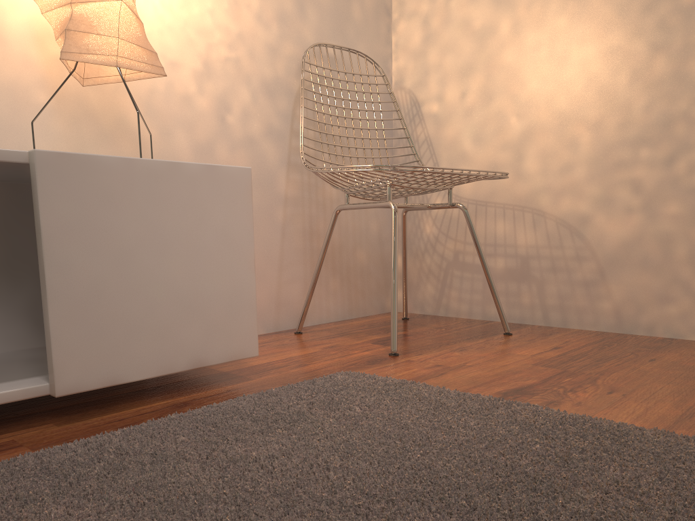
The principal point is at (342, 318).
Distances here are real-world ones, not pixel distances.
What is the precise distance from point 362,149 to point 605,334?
1.02 m

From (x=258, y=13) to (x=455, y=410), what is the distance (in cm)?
137

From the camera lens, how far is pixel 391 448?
0.79 metres

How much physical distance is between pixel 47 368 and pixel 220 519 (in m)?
0.65

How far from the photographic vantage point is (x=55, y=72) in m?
1.35

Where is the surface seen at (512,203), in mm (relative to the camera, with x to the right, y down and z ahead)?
(550, -375, 1942)

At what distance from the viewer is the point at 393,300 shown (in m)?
1.52

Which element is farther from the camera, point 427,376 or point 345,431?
point 427,376

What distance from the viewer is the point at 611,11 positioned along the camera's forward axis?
1674 millimetres

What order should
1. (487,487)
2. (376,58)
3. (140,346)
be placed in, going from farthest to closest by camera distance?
(376,58), (140,346), (487,487)

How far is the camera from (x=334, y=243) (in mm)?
2060

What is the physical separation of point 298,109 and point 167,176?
0.92 metres

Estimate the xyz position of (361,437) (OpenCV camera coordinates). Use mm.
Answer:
(25, 166, 831)

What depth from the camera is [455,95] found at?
204 cm

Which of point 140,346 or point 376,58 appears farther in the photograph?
point 376,58

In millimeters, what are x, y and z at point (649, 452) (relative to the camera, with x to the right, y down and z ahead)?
(390, 171, 764)

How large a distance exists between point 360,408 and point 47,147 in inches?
37.5

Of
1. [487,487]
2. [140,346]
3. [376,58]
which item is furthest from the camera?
[376,58]

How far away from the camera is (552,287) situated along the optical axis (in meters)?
1.88

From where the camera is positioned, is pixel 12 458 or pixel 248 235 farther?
pixel 248 235

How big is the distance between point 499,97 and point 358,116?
479 millimetres

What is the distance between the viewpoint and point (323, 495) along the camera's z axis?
0.66 metres

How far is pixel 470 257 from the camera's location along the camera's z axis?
2072mm
